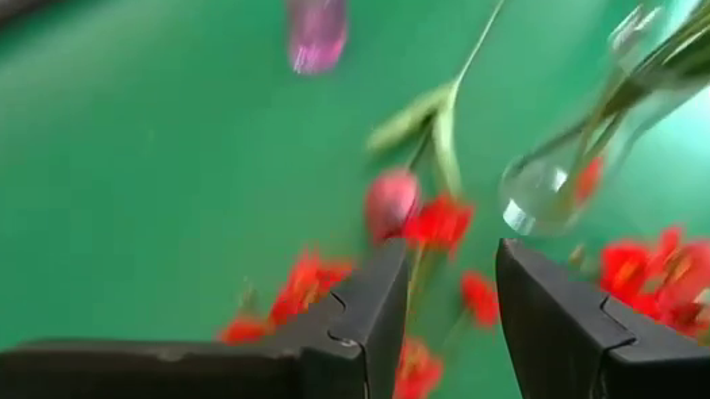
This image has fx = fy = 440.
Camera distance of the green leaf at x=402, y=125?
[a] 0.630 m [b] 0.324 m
[b]
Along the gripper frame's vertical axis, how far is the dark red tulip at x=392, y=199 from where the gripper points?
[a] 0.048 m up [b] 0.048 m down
[b]
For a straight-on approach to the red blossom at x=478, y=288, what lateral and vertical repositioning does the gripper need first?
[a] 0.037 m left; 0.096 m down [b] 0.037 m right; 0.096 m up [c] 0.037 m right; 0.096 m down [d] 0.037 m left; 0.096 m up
[c]
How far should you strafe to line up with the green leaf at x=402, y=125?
0.009 m left.
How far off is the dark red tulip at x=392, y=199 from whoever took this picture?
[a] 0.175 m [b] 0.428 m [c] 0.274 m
[c]
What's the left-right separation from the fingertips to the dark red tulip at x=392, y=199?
0.015 m left.
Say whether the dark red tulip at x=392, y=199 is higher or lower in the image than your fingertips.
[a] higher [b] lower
[a]
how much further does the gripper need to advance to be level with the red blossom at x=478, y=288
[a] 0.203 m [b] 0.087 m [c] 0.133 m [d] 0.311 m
[c]
